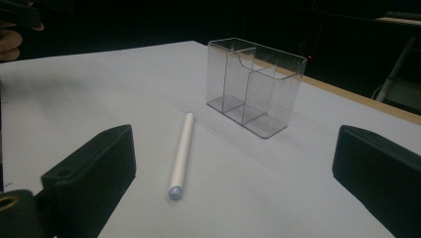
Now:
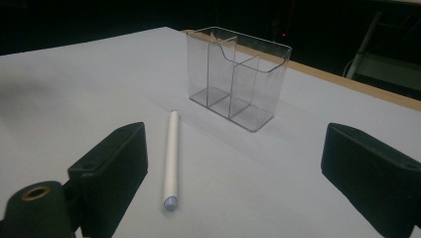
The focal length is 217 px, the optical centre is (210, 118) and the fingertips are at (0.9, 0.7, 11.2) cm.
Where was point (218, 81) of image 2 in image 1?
[234, 89]
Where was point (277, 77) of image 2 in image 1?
[291, 87]
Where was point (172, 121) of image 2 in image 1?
[187, 122]
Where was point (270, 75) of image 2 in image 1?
[283, 83]
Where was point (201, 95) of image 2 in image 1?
[217, 102]
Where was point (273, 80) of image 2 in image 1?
[287, 89]
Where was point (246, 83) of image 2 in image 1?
[260, 91]
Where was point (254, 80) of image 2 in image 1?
[268, 88]
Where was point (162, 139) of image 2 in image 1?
[176, 137]
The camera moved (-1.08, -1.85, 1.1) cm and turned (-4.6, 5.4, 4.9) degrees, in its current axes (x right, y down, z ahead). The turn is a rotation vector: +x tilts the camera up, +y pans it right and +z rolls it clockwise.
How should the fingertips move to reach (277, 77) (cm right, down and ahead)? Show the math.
Same point in image 1: (291, 87)
Lens distortion: small
Without the rotation = (291, 87) rotated by (4.6, -5.4, -4.9) degrees = (266, 64)
Shift in y = 64 - 77 = -13 px
Pixels from centre = 64 - 118 = -54 px
Depth = (focal length * move down - pixels from centre * move ahead) / shift = (217 * (-1.85) - (-54) * 1.1) / (-13) = (-401.45 - (-59.4)) / (-13) = -342.05 / (-13) = 26.3 cm
Right of the camera = (x - centre x) * depth / focal length = (277 - 210) * 26.3 / 217 = 8.1 cm
Down from the camera = (y - centre y) * depth / focal length = (77 - 118) * 26.3 / 217 = -5.0 cm
From the fingertips = (right, down, depth) - fingertips = (8.1, -5.0, 26.3) - (0.9, 0.7, 11.2) = (7.2, -5.7, 15.1) cm
Is that point where the fingertips would close? no
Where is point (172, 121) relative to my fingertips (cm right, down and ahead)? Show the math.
Same point in image 1: (187, 122)
Lens distortion: small
Without the rotation = (187, 122) rotated by (4.6, -5.4, -4.9) degrees = (166, 107)
Shift in y = 107 - 121 = -14 px
Pixels from centre = 107 - 118 = -11 px
Depth = (focal length * move down - pixels from centre * move ahead) / shift = (217 * (-1.85) - (-11) * 1.1) / (-14) = (-401.45 - (-12.1)) / (-14) = -389.35 / (-14) = 27.8 cm
Right of the camera = (x - centre x) * depth / focal length = (172 - 210) * 27.8 / 217 = -4.9 cm
Down from the camera = (y - centre y) * depth / focal length = (121 - 118) * 27.8 / 217 = 0.4 cm
From the fingertips = (right, down, depth) - fingertips = (-4.9, 0.4, 27.8) - (0.9, 0.7, 11.2) = (-5.8, -0.3, 16.6) cm
Is that point where the fingertips would close? no
